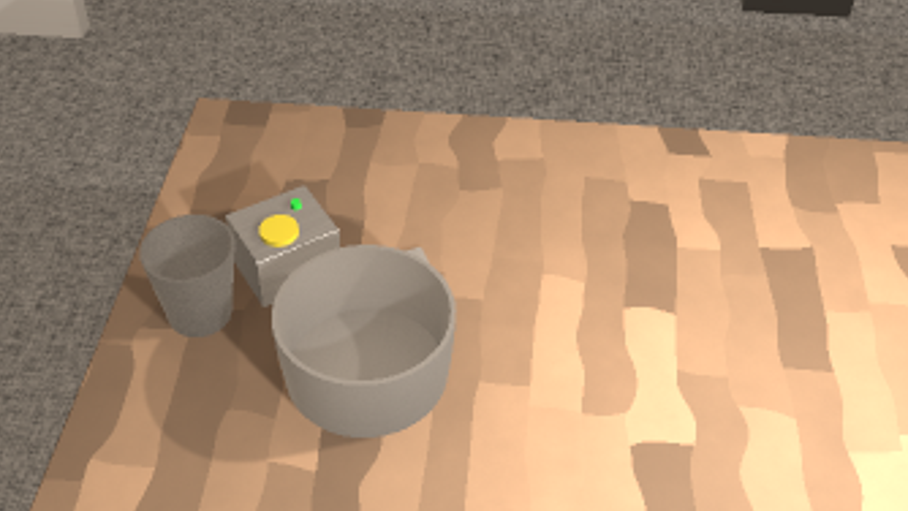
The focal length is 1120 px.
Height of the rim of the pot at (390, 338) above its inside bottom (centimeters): 8.2 cm
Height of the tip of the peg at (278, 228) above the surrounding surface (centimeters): 0.7 cm
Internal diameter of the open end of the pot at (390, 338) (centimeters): 16.0 cm
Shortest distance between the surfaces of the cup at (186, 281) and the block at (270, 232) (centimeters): 1.7 cm
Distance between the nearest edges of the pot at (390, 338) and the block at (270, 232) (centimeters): 3.9 cm
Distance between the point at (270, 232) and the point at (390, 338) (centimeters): 16.0 cm
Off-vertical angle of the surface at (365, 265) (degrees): 3 deg
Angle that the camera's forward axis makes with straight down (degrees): 44 deg
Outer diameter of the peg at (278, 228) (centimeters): 3.9 cm
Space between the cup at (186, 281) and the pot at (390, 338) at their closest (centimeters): 5.7 cm
